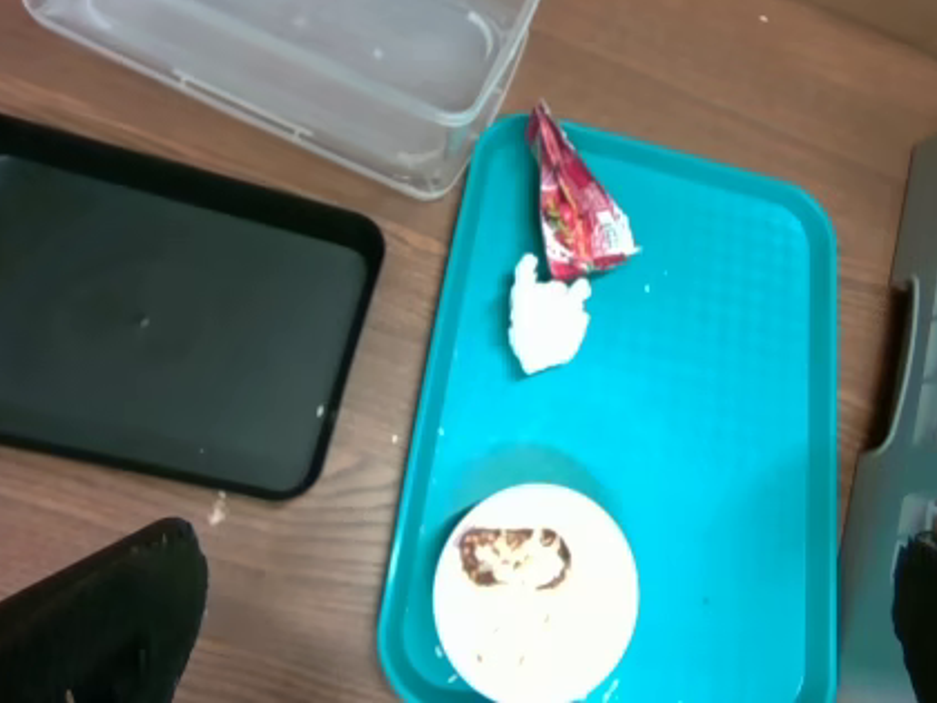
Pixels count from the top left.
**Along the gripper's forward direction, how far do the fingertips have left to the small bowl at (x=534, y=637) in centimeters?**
23.0 cm

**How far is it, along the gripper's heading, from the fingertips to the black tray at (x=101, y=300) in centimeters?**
33.0 cm

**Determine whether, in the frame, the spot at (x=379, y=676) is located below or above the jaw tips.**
below

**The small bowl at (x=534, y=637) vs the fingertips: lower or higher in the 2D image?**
lower

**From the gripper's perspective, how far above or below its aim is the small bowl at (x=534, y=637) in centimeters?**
29.8 cm down

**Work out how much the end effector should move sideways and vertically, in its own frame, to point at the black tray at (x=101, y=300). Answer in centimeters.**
28.0 cm left, 12.2 cm down

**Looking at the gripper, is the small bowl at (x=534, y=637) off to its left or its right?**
left

